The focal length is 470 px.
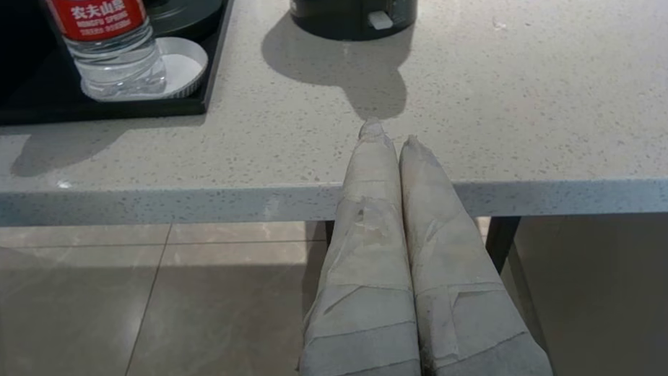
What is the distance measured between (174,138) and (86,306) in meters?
1.10

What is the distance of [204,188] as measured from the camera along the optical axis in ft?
0.96

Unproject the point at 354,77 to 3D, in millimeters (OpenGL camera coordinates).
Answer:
(18, 90, -375)

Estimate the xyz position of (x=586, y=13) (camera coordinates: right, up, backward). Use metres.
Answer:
(0.239, 0.166, -0.426)

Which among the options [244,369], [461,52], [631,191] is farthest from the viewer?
[244,369]

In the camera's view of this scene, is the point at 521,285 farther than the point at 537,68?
Yes

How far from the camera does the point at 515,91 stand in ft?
1.14

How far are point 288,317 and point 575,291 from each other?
674 mm

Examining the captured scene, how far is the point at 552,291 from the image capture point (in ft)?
3.25

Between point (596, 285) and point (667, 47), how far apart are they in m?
0.56

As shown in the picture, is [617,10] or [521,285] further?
[521,285]

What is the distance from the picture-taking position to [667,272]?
24.46 inches

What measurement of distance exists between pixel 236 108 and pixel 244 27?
125mm

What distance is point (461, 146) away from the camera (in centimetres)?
31.0

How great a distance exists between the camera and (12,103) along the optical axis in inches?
14.80

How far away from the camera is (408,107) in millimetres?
342

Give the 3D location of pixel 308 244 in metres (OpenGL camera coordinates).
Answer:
(-0.069, -0.159, -1.342)

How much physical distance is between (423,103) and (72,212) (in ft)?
0.83

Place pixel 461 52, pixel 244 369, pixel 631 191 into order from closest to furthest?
pixel 631 191, pixel 461 52, pixel 244 369

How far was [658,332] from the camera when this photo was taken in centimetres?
65.0

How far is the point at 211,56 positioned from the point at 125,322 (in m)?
1.03

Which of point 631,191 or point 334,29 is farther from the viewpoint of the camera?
point 334,29

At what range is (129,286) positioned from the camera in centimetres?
127.5
